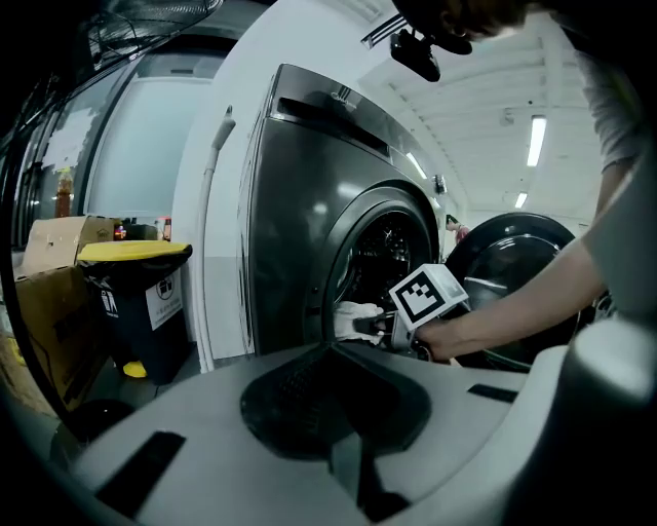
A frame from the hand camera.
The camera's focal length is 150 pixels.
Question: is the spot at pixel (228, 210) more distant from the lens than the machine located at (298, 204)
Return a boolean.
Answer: true

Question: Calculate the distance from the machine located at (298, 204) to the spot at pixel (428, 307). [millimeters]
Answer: 201 mm

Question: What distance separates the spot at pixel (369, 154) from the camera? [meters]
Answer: 0.199 m

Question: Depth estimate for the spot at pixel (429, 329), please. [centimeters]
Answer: 18.7 cm

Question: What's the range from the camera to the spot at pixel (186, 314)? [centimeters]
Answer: 60.8 cm

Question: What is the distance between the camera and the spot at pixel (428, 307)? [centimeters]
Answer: 17.3 cm

